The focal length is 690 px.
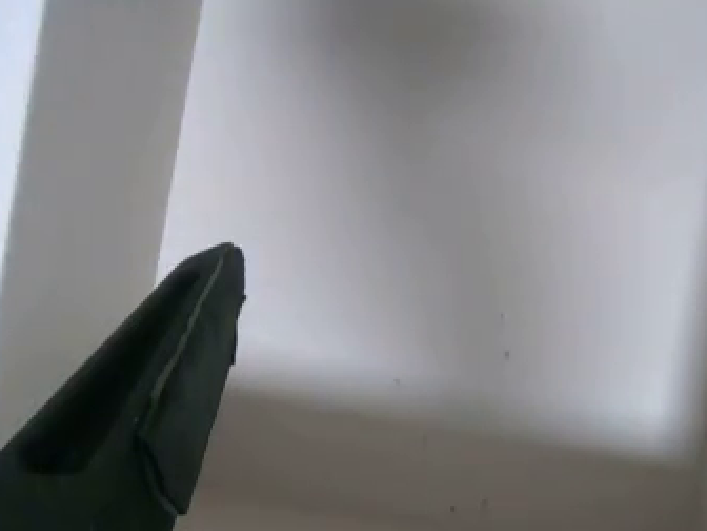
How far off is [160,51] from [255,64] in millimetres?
55

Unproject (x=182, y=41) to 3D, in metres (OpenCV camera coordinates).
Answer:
(-0.086, -0.115, 0.373)

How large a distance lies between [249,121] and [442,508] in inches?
9.62

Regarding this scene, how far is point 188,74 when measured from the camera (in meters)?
0.39

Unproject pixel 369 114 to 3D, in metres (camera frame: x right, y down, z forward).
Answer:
(0.010, -0.084, 0.391)

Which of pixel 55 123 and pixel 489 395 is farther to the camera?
pixel 489 395

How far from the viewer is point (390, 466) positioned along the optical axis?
0.39 meters

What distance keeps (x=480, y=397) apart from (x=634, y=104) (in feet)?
0.61

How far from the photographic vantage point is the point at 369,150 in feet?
1.29

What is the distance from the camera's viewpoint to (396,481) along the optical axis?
39.2 cm

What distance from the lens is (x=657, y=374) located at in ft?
1.24

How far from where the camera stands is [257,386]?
400mm

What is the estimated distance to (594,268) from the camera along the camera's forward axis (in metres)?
0.38

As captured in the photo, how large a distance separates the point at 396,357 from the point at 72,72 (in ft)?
0.70

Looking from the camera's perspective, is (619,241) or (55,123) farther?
(619,241)

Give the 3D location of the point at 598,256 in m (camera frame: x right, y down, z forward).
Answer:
(0.140, -0.005, 0.379)

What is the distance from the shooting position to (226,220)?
39.6cm

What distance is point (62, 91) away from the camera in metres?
0.28

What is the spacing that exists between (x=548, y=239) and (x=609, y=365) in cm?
8.2

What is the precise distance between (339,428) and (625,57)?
0.26 metres
